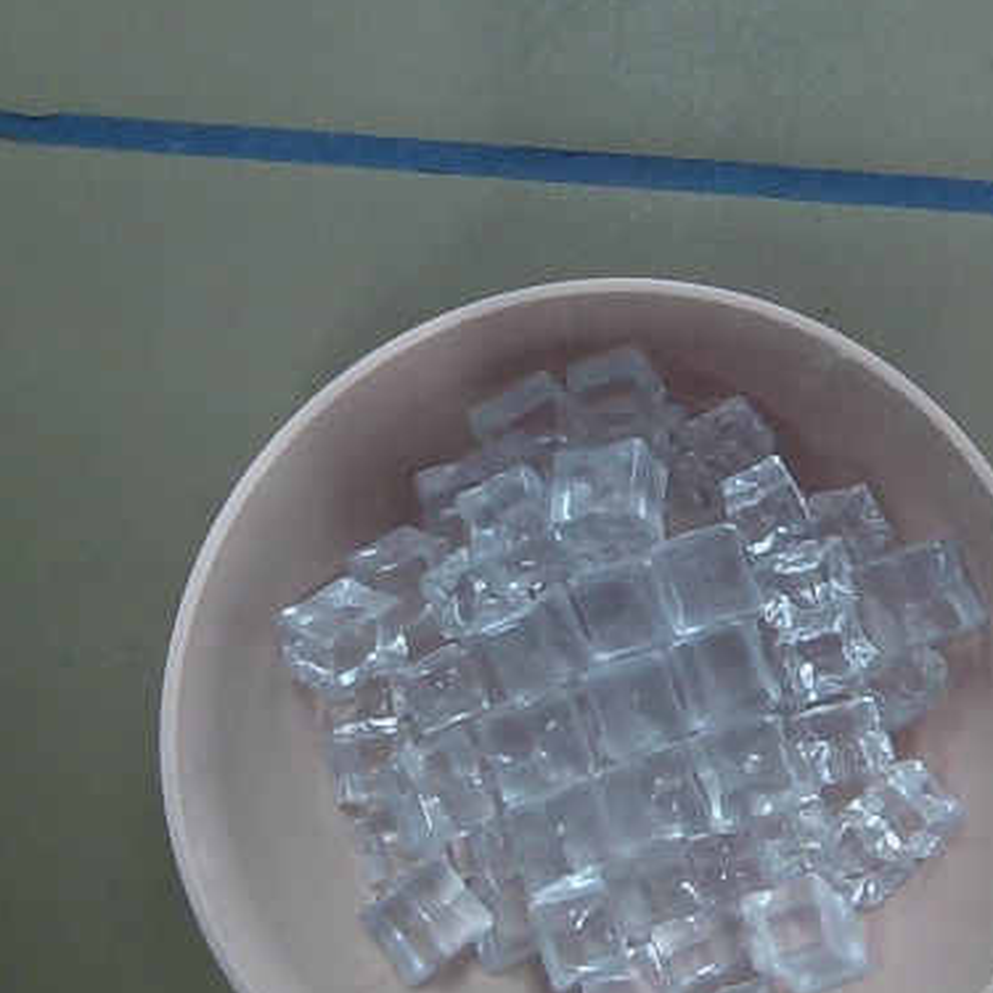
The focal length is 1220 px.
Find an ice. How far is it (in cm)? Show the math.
Pixel: (427, 917)
Endpoints: (383, 952), (465, 885)
Size in the image = √((465 − 383)² + (952 − 885)²) = 106 px
Real size ≈ 2.7 cm
Distance = focal length × real size ÷ size in the image = 1220 × 2.7 ÷ 106 = 31.1 cm
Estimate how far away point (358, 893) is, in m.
0.322
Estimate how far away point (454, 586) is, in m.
0.317
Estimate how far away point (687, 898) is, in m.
0.313
